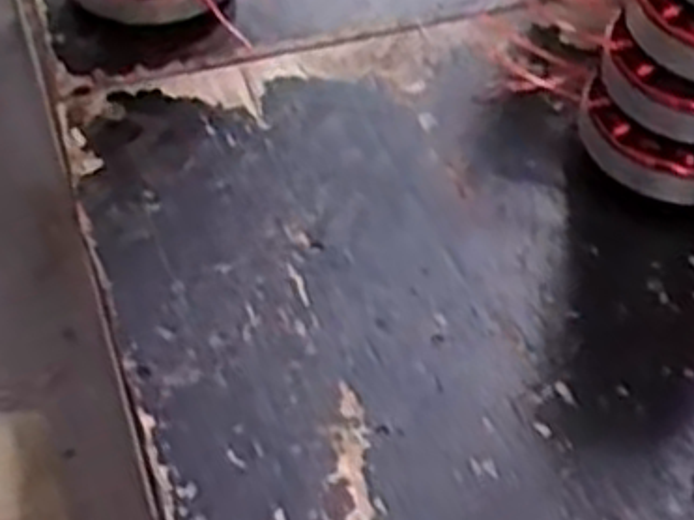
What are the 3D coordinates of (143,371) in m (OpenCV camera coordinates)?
(-0.079, 0.043, 0.491)

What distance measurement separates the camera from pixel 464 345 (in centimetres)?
50.6

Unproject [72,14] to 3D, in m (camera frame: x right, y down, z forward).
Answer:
(-0.145, -0.130, 0.657)

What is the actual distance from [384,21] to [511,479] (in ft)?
0.886

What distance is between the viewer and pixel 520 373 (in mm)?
498

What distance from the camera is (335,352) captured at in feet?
1.636

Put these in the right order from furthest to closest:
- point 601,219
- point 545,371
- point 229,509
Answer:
point 601,219 > point 545,371 > point 229,509

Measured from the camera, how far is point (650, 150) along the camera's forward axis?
54.5 cm

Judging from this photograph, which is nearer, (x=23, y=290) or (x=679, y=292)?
(x=679, y=292)

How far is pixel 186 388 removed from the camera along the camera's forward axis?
1.601ft

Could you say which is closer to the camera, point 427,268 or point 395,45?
point 427,268

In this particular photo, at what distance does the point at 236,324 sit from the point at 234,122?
0.124 m

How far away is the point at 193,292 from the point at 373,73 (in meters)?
0.162

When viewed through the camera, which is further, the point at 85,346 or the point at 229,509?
the point at 85,346

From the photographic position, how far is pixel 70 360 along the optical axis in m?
1.236

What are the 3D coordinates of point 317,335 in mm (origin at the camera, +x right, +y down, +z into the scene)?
(-12, 30, 504)

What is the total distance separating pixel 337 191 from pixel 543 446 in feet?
0.496

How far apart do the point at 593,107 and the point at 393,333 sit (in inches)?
5.80

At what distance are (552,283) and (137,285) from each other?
17.4cm

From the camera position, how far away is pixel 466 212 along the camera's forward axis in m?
0.558

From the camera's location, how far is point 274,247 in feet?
1.750

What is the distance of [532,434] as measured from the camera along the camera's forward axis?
47.9 centimetres

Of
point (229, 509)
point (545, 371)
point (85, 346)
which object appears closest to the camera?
point (229, 509)
